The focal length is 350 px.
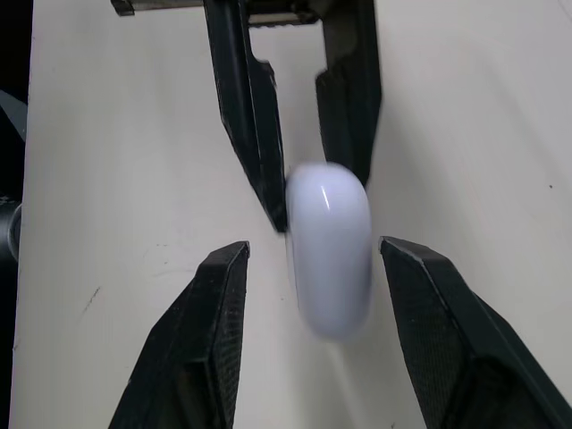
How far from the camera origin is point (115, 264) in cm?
19.5

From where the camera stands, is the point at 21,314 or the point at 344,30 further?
the point at 21,314

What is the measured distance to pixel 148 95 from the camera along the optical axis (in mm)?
232

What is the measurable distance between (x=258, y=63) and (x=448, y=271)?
7.2 centimetres

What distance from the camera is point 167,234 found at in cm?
20.0

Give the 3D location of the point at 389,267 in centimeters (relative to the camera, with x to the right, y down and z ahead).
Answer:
(2.7, 1.4, 9.3)

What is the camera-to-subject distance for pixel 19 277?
0.194 metres

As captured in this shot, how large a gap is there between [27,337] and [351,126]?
0.196 metres

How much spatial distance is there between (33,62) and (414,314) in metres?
0.295

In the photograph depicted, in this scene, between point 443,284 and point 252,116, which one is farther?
point 252,116

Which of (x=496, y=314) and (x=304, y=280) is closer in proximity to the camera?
(x=496, y=314)

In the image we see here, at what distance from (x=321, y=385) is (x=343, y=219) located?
118 mm

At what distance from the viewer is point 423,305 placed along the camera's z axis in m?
0.073

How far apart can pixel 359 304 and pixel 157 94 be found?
204 millimetres

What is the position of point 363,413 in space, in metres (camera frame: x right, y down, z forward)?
(0.037, 0.095, 0.166)

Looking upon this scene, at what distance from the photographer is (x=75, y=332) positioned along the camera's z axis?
0.183 meters

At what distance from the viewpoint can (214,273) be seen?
0.251 feet

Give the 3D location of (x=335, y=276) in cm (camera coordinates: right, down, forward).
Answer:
(1.2, 1.5, 8.9)

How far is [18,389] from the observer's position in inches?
6.85

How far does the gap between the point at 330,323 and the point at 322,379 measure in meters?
0.096

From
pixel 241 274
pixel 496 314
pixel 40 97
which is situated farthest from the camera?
pixel 40 97

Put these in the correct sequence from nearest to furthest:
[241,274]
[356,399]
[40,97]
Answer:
[241,274] → [356,399] → [40,97]

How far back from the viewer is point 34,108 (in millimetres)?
231
